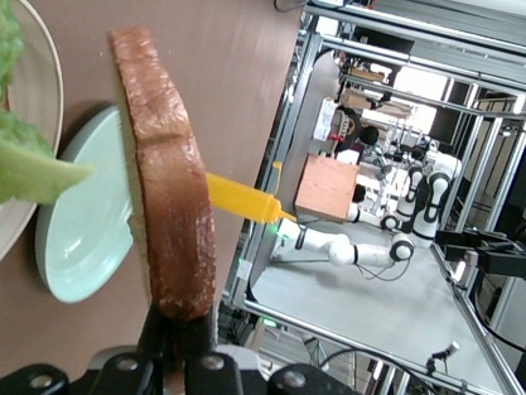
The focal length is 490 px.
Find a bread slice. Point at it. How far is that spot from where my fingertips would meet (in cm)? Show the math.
Where the fingertips would meet: at (181, 325), depth ≈ 16.4 cm
Bread slice: at (173, 217), depth ≈ 13.3 cm
Forward = object depth − fingertip depth = 13.3 − 16.4 = -3.1 cm
Right of the fingertips ≈ 0.0 cm
Down from the fingertips ≈ -4.1 cm
Distance = √(forward² + right² + down²) = √((-3.1)² + 0.0² + (-4.1)²) = 5.1 cm
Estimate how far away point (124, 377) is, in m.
0.112
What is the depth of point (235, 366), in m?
0.117
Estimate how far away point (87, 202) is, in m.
0.477
